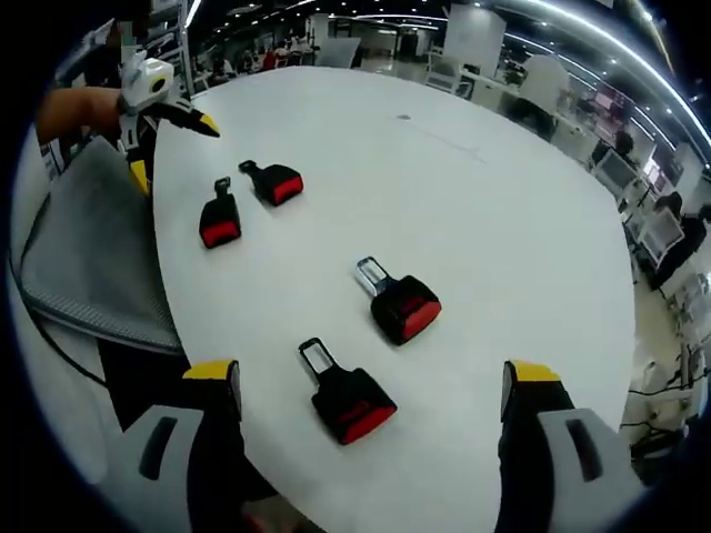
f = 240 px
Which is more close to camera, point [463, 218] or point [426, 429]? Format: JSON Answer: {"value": "point [426, 429]"}
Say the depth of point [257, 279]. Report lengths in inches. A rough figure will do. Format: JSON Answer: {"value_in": 9}
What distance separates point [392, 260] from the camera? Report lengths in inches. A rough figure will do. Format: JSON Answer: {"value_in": 10}
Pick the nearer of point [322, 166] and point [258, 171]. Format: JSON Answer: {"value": "point [258, 171]"}
